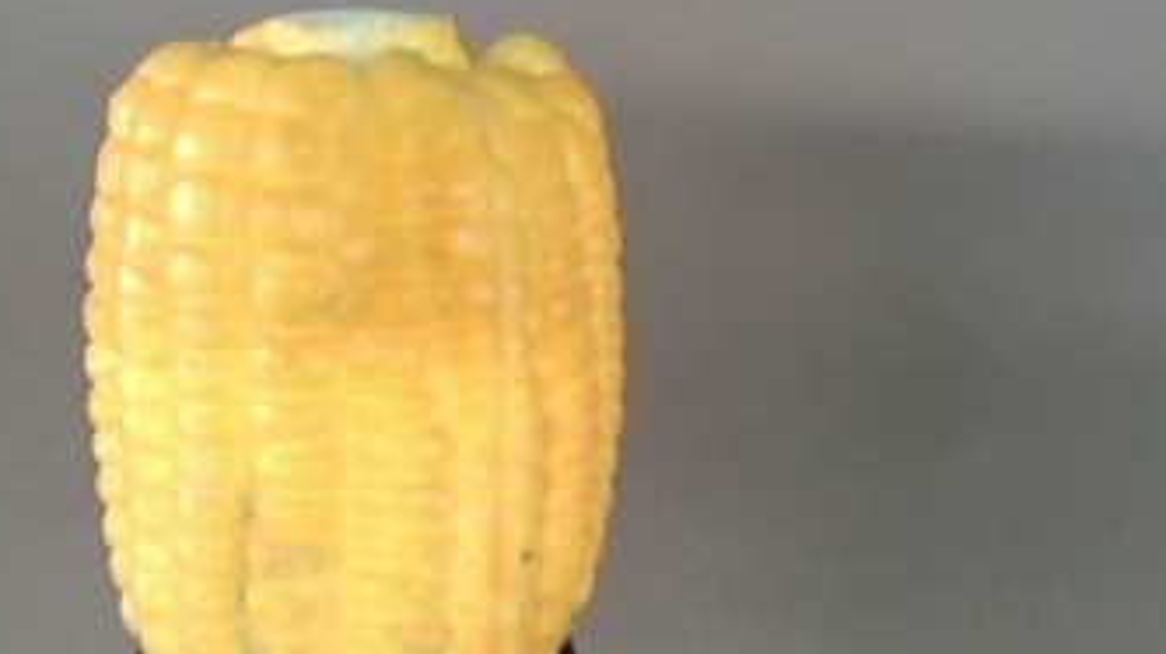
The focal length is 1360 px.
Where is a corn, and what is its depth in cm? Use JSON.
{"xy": [355, 267], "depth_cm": 11.9}
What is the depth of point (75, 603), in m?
0.455
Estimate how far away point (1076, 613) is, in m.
0.443
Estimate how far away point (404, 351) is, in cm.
12.0
